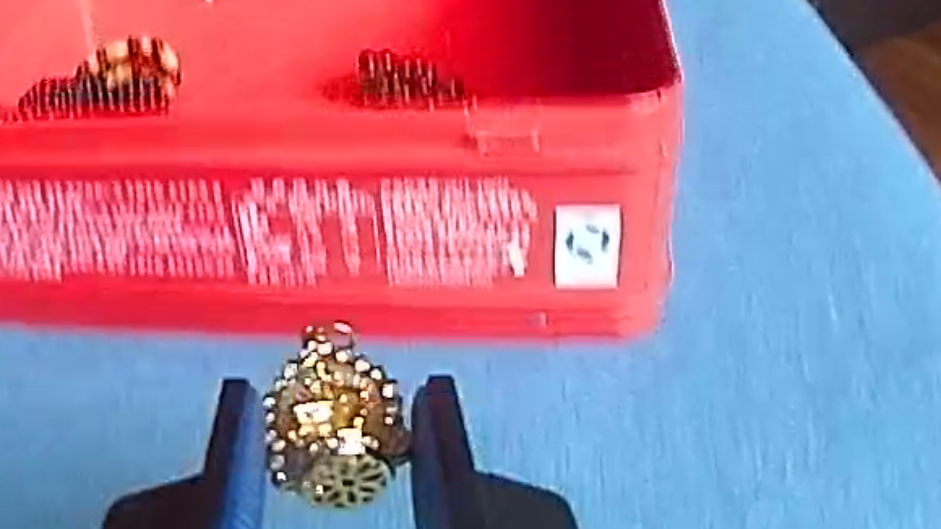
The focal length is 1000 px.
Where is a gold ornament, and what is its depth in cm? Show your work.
Location: (336, 430)
Opposite edges: (336, 325), (336, 508)
Apparent size = 508 - 325 = 183 px
True size ≈ 2.5 cm
Depth = focal length × true size / apparent size = 1000 × 2.5 / 183 = 13.7 cm
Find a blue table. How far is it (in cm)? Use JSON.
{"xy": [823, 438], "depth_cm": 20.5}
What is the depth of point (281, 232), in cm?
23.9
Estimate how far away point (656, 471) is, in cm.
20.6
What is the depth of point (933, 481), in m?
0.188
